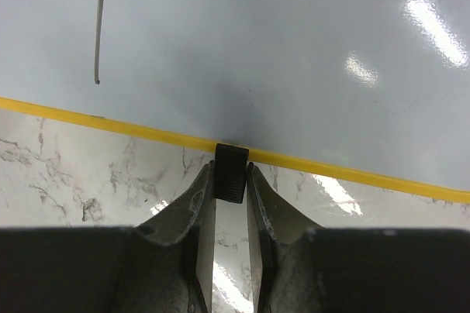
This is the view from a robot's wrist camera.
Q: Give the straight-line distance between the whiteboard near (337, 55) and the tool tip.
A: 3.1 inches
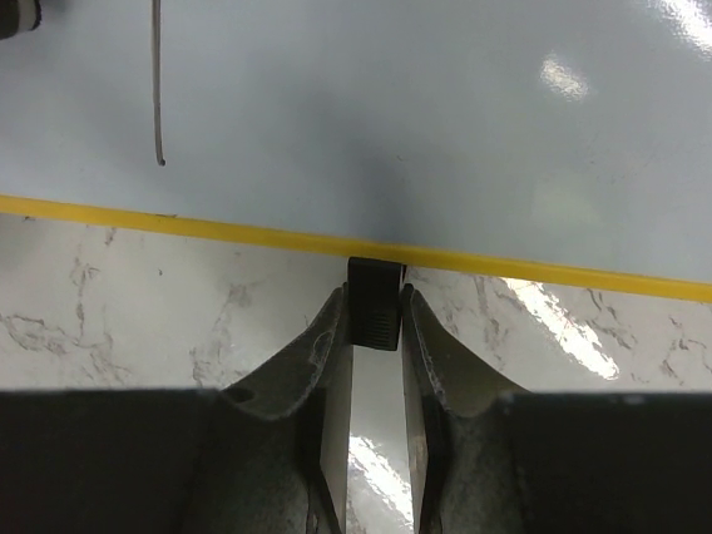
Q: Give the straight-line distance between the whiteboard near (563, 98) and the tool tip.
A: 3.1 inches
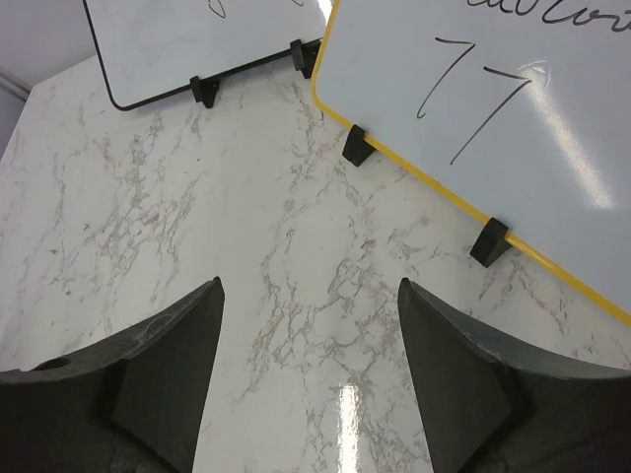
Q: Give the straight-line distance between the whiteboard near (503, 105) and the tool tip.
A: 7.4 inches
